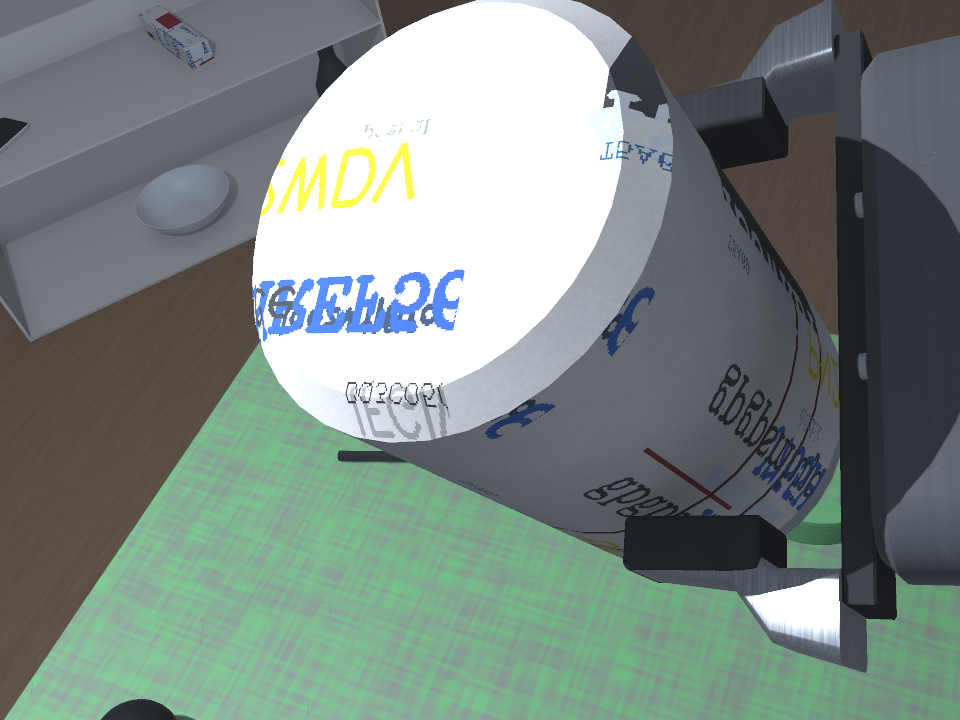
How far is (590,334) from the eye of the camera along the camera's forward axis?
159 millimetres

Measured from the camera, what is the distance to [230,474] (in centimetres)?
69.5

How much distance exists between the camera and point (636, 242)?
15.9 cm

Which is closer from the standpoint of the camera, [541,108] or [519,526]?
[541,108]

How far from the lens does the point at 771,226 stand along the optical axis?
5.935 ft

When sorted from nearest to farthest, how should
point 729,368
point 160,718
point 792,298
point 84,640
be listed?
1. point 729,368
2. point 792,298
3. point 160,718
4. point 84,640

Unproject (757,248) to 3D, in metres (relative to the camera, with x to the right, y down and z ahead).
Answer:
(0.055, -0.022, 0.204)

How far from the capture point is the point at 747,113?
22.7cm

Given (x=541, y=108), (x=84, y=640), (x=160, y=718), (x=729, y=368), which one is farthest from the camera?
(x=84, y=640)

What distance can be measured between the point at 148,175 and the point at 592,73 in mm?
2142

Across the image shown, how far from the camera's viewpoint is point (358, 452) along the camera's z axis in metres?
0.682

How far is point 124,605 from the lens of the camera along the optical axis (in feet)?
2.104

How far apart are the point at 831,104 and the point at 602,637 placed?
40.6 cm

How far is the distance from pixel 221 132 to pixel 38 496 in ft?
2.905

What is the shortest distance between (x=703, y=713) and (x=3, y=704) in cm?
122.5

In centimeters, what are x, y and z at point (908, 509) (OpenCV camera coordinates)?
(7.4, 2.6, 17.7)

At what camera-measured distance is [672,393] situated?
18.4 cm

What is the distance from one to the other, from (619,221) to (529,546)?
1.590ft

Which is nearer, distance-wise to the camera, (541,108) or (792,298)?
(541,108)

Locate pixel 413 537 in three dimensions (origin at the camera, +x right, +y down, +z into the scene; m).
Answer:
(-0.041, 0.111, 0.641)

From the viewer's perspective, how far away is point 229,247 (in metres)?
1.991

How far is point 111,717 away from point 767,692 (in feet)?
1.143

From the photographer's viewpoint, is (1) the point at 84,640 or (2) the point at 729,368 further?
(1) the point at 84,640
